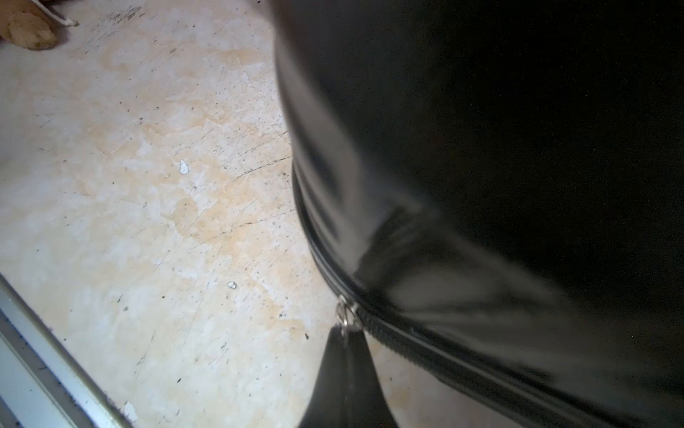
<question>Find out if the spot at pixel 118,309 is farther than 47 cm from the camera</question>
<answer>nope</answer>
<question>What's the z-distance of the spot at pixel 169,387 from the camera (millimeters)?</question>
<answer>183 mm</answer>
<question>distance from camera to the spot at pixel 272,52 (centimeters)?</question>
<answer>31.5 cm</answer>
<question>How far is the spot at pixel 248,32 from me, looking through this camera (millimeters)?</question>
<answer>327 mm</answer>
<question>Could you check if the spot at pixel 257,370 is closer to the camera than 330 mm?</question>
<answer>yep</answer>
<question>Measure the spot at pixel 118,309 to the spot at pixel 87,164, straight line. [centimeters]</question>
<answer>15.2 cm</answer>
